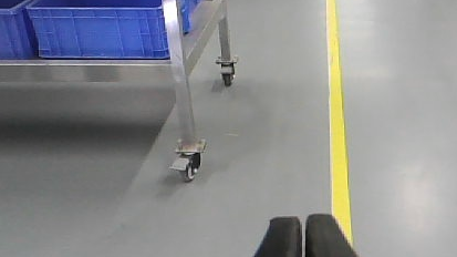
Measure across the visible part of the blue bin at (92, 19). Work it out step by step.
Actual size ≈ 40.4 cm
Edges: (31, 19), (163, 19)
Size in pixels = 163 − 31 = 132 px
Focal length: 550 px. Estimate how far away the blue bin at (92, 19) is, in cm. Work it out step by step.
Depth = focal length × actual size ÷ size in pixels = 550 × 40.4 ÷ 132 = 168.3 cm
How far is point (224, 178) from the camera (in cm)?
179.9
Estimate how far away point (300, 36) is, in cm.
300.5
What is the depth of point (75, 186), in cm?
178.0
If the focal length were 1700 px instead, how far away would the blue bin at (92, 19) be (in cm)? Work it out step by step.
Depth = focal length × actual size ÷ size in pixels = 1700 × 40.4 ÷ 132 = 520.3 cm
